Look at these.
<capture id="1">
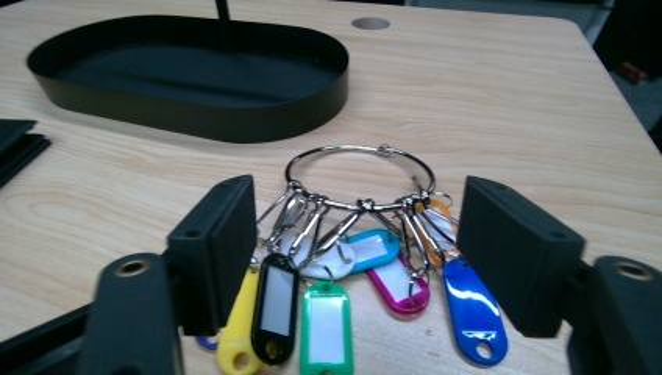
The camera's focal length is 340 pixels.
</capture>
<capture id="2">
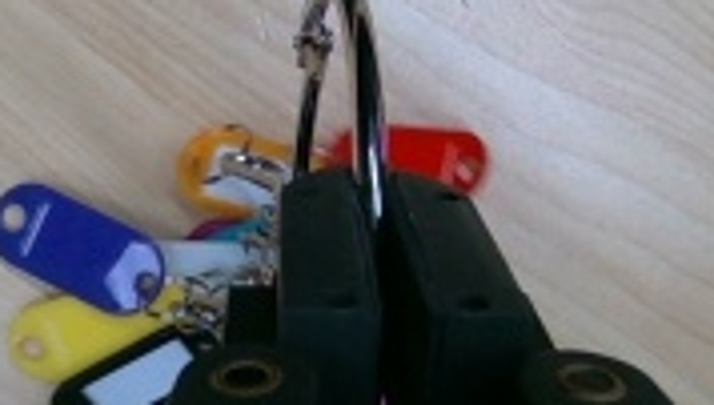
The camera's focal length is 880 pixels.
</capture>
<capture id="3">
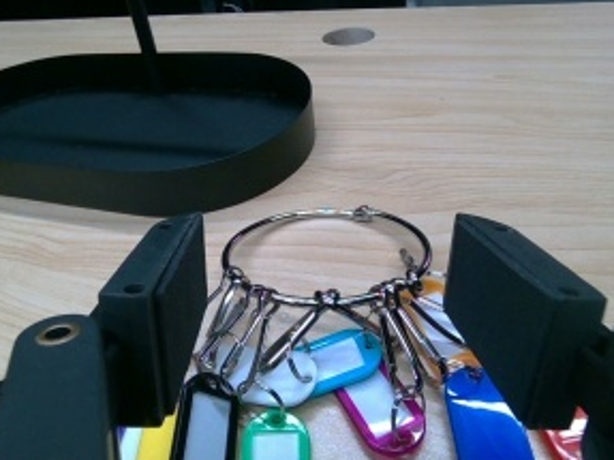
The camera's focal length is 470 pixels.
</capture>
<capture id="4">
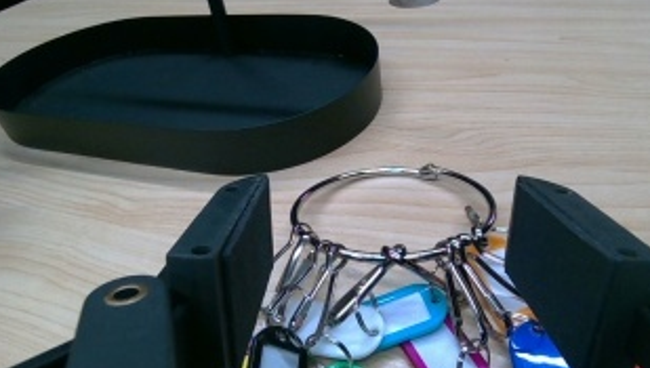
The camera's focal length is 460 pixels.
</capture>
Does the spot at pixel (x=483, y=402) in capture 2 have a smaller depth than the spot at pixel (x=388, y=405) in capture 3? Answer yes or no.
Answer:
yes
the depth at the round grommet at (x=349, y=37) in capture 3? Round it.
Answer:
about 44 centimetres
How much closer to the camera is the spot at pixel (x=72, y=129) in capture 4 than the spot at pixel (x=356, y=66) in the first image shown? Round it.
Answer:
6 centimetres
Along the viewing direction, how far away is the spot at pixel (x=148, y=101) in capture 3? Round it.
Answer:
about 37 centimetres
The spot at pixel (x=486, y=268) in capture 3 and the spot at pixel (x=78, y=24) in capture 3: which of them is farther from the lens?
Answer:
the spot at pixel (x=78, y=24) in capture 3
